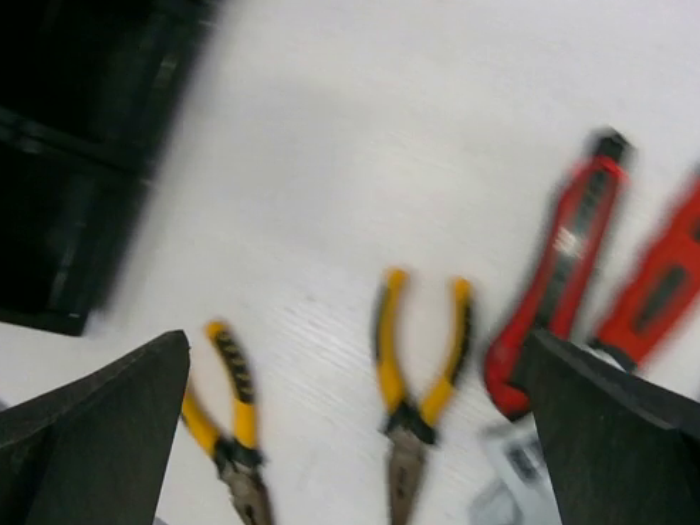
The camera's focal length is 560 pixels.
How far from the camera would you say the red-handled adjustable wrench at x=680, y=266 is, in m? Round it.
approx. 0.27 m
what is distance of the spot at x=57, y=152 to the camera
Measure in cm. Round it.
approx. 35 cm
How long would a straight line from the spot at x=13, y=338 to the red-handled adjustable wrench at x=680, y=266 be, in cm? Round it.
approx. 46 cm
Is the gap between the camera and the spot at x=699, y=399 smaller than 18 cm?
no
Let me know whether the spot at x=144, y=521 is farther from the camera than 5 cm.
yes
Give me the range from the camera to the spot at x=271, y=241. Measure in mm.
approx. 364 mm
